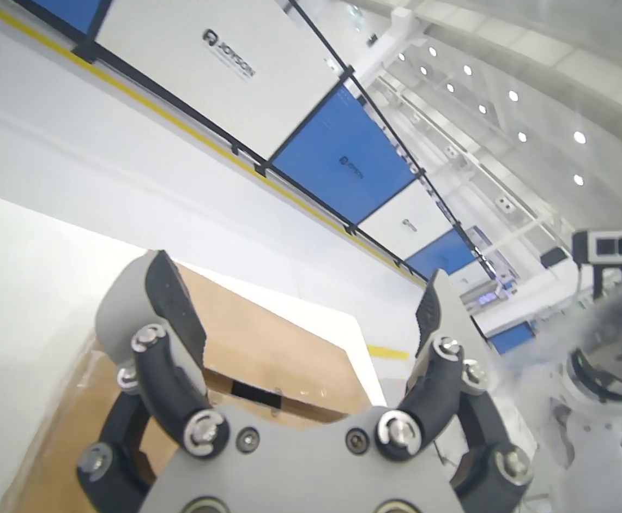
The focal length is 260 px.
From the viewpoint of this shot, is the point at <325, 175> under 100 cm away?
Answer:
no
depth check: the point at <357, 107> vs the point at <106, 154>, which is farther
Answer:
the point at <357, 107>
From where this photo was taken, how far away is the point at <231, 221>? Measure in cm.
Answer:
Estimated at 172 cm.
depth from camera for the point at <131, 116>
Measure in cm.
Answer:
About 153 cm from the camera.
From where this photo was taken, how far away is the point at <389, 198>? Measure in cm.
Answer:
Roughly 316 cm.
